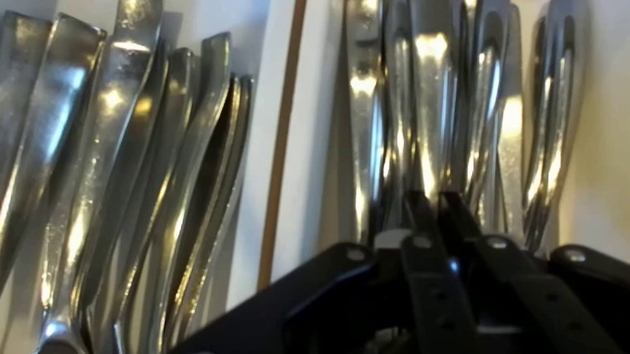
Q1. please estimate depth for the silver utensil seen at 430,68
Use a full sentence.
A1. The distance between the lens and the silver utensil seen at 430,68 is 7 inches.

Q2. Between the silver utensil seen at 430,68 and the white divider wall seen at 300,101, how far is it? Use a full sentence.
A2. Going straight from the white divider wall seen at 300,101 to the silver utensil seen at 430,68 covers 2 inches.

Q3. camera distance: the point at 585,265 less than the point at 149,207?
A3. yes

Q4. does the white divider wall seen at 300,101 sit closer to the lens than the point at 110,23 does
A4. yes

Q5. Estimate how far the point at 587,209 lies from the point at 110,23 in the physical scene. Use a full sentence.
A5. Taking depth into account, the point at 110,23 and the point at 587,209 are 8 inches apart.

Q6. Estimate the real-world distance between the point at 71,333 and the point at 116,39. Use a full sentence.
A6. Measured point to point, the point at 71,333 and the point at 116,39 are 4 inches apart.

Q7. Distance, the point at 149,207 to the point at 128,277? Use a full sentence.
A7. From the point at 149,207 to the point at 128,277 it is 1 inch.

Q8. From the camera, how far is the point at 587,209? Use a full sentence.
A8. Measured from the camera, the point at 587,209 is 7 inches away.

